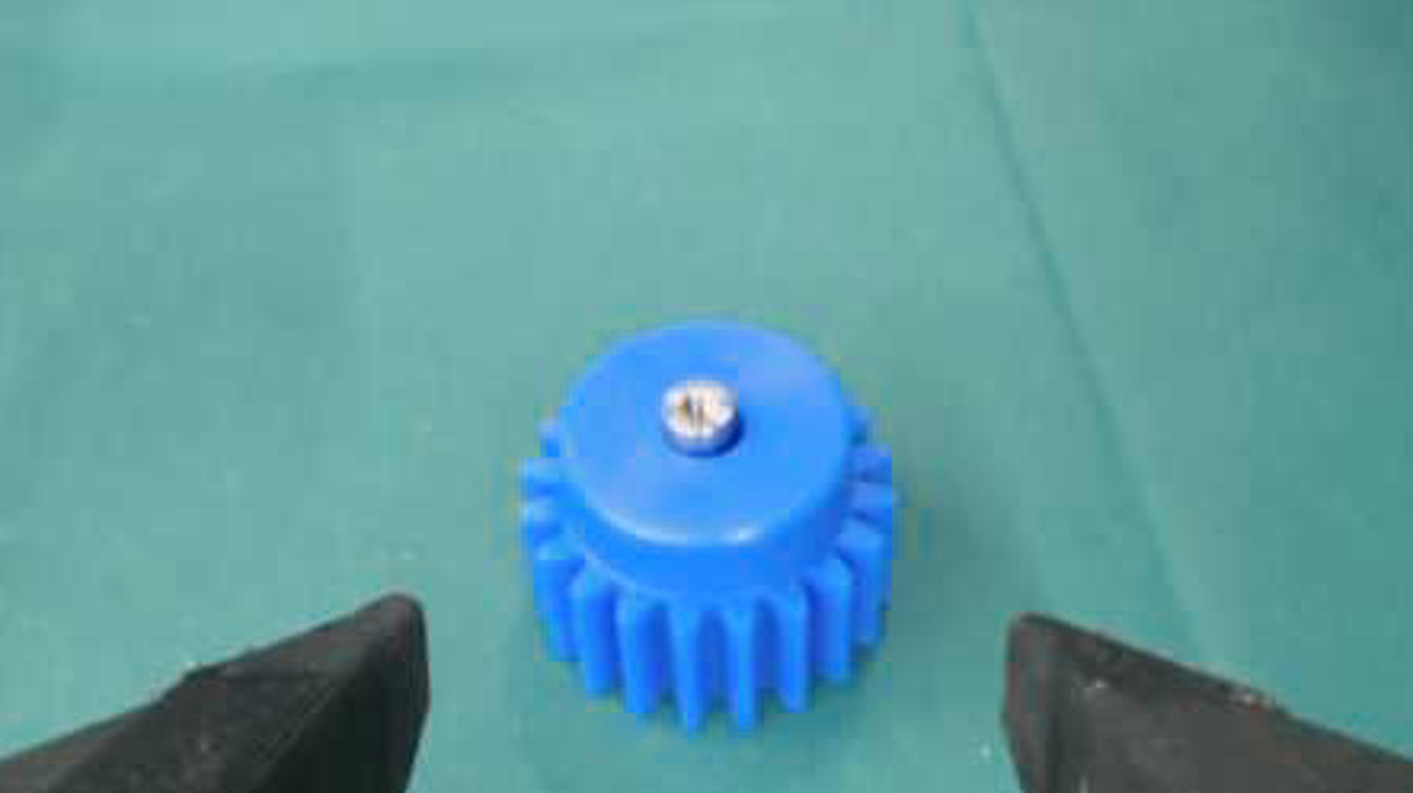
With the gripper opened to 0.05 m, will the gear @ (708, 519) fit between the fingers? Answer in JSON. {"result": false}
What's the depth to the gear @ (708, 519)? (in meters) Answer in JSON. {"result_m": 0.332}
